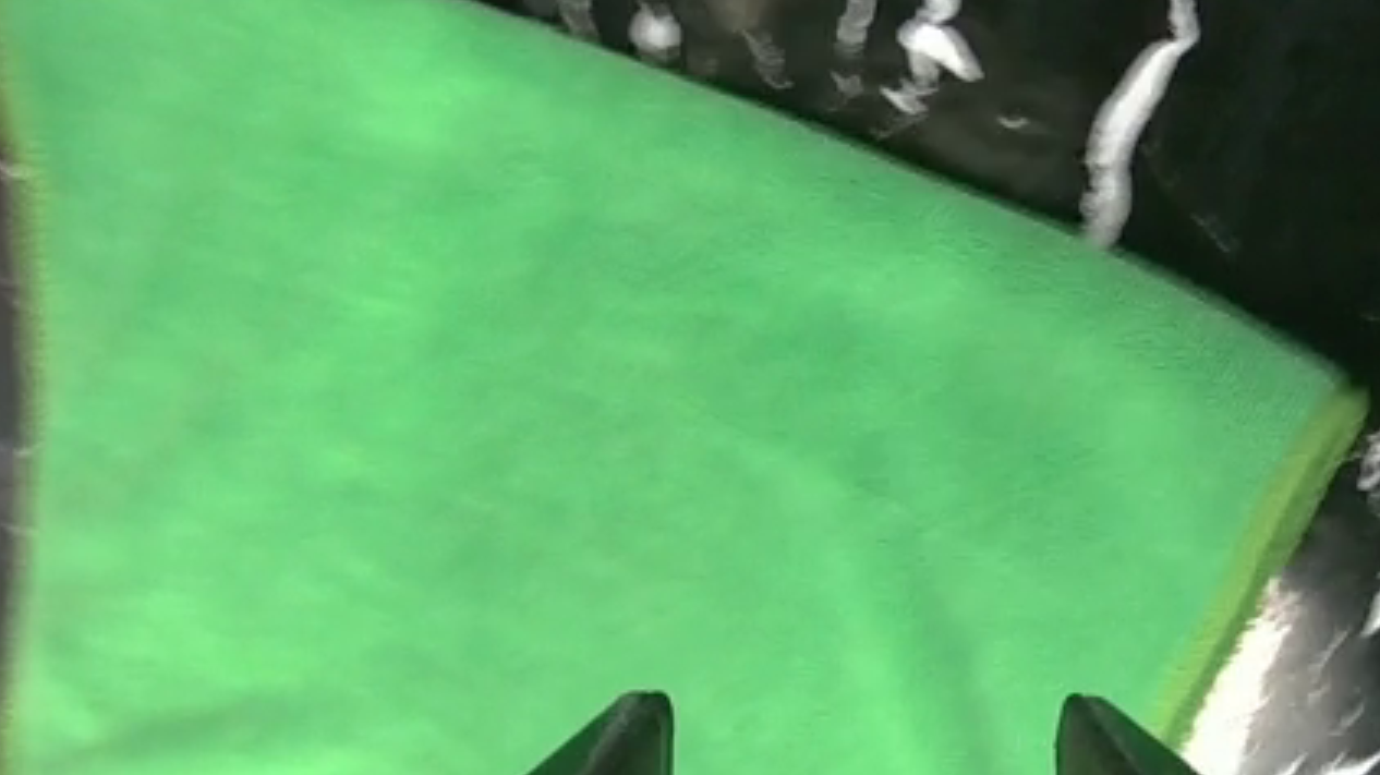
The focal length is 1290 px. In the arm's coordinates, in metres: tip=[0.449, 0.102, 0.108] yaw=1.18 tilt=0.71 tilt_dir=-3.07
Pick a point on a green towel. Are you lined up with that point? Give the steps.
Green towel: at (495, 377)
Spot straight below the gripper: (1056, 534)
Error right in the image ≈ -0.123 m
Error up in the image ≈ 0.025 m
Image right, in the arm's axes = (cos(yaw), sin(yaw)) = (cos(1.18), sin(1.18)) = (0.381, 0.925)
Image up, in the arm's axes = (-sin(yaw), cos(yaw)) = (-0.925, 0.381)
Move = error right * image right + error up * image up = -0.123 * (0.381, 0.925) + 0.025 * (-0.925, 0.381) = (-0.070, -0.104) m
Goal = tip + move = (0.449, 0.102) + (-0.070, -0.104) = (0.379, -0.002) m
Distance to move = sqrt((-0.070)^2 + (-0.104)^2) = 0.125 m
Lined up (within 0.02 m)? 0.125 >= 0.02, so no
